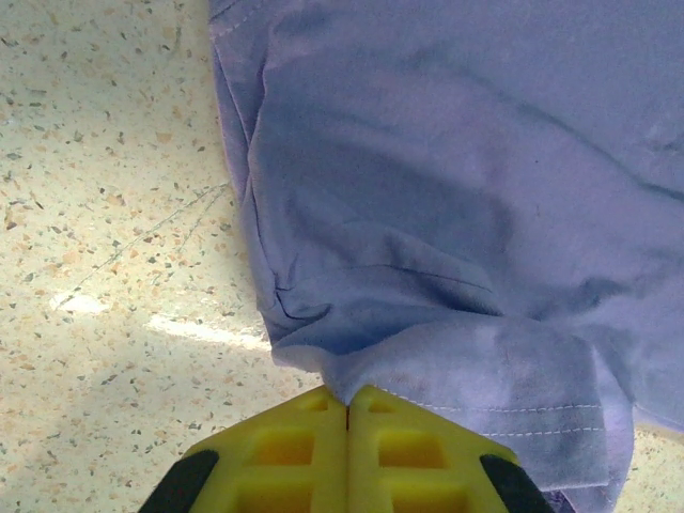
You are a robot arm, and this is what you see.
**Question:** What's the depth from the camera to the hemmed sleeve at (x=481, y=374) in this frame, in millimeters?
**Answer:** 159 mm

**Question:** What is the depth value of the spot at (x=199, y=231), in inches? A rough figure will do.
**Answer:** 6 in

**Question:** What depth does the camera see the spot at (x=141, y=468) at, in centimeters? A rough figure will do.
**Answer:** 19 cm

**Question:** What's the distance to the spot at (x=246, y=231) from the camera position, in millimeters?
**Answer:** 155 mm

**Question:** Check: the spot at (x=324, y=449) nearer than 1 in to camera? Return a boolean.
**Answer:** false

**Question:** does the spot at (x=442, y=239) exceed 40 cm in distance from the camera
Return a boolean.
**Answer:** false

